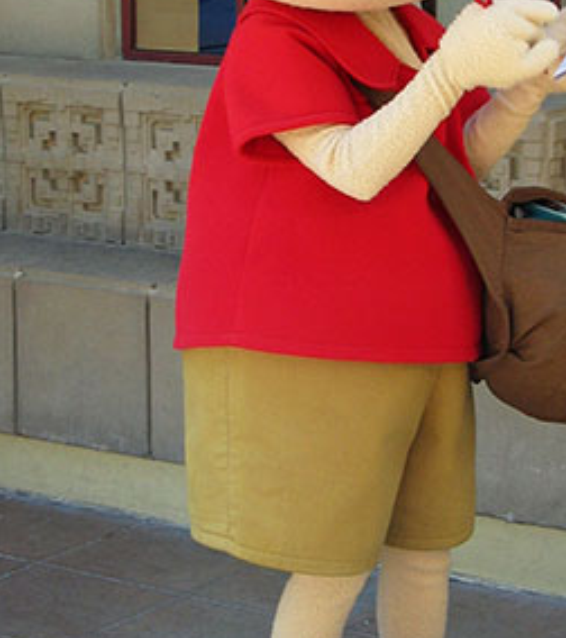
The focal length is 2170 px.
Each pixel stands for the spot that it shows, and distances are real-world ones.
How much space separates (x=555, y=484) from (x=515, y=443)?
0.13 m

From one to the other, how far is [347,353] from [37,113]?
275 cm

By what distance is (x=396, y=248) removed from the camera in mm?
3406

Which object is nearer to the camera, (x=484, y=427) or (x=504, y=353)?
(x=504, y=353)

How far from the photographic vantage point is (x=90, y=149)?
5.85 meters

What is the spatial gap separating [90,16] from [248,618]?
2.28 metres

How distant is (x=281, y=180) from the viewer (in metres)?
3.41

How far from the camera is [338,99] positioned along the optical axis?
3.34m

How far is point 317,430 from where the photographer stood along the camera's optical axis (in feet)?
11.3

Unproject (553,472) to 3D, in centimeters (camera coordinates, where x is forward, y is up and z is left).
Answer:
(479, -34, -60)

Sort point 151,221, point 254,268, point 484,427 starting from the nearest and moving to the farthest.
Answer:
1. point 254,268
2. point 484,427
3. point 151,221

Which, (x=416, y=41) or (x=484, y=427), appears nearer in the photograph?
(x=416, y=41)

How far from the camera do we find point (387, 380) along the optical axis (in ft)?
11.4

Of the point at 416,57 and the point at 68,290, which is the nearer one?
the point at 416,57

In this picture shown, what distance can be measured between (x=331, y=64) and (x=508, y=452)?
1653mm

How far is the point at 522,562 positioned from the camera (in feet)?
16.1

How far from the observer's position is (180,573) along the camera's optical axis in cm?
506

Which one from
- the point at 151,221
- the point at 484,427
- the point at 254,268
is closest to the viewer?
the point at 254,268

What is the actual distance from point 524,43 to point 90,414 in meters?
2.55

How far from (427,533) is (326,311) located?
0.51 metres

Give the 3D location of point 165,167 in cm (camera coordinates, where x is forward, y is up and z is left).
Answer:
(572, 40, 31)

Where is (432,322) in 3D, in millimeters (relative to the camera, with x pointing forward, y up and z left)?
(3438, -5, -237)

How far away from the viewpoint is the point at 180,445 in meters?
5.30
